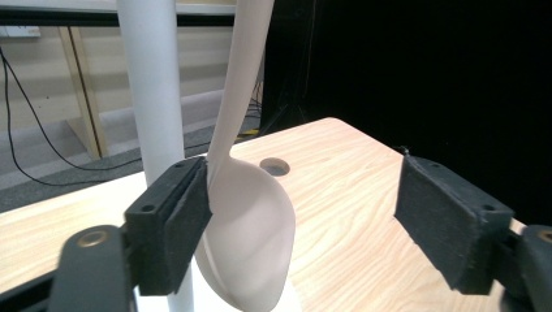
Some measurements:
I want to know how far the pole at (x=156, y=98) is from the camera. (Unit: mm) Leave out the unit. 113
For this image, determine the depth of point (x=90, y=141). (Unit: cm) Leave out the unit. 128.5
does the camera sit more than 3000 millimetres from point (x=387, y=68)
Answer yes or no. no
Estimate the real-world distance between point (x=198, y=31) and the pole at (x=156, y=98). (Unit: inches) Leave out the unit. 55.6
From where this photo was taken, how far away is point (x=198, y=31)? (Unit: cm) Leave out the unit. 135.8
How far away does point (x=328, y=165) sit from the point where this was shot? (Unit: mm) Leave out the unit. 486
